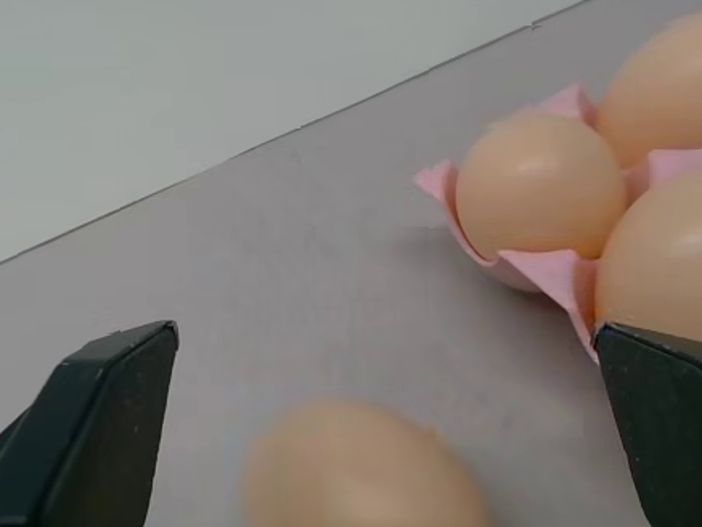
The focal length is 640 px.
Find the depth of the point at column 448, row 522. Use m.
0.100 m
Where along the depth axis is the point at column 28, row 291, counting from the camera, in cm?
19.1 cm
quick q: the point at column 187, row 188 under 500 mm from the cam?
yes
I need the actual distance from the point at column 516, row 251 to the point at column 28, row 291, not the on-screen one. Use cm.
14.5 cm
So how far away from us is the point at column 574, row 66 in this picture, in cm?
23.6 cm
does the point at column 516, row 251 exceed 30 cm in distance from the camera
no
